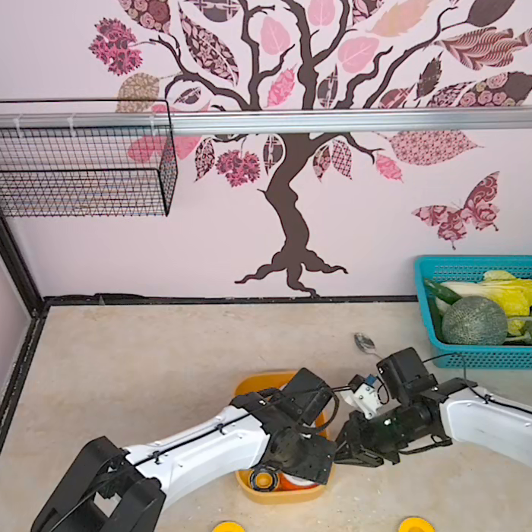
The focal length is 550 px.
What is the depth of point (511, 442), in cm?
60.0
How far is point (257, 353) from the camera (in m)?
1.148
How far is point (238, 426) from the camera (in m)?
0.619
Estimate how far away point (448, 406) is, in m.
0.684
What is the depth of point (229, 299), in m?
1.271
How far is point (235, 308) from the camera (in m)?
1.223
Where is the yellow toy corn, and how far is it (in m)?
(517, 297), 1.109 m
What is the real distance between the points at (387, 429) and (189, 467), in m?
0.373
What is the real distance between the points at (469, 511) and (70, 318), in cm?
89.9
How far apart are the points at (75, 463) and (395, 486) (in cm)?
60.8
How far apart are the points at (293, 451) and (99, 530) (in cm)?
32.6
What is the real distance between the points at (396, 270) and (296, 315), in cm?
24.7
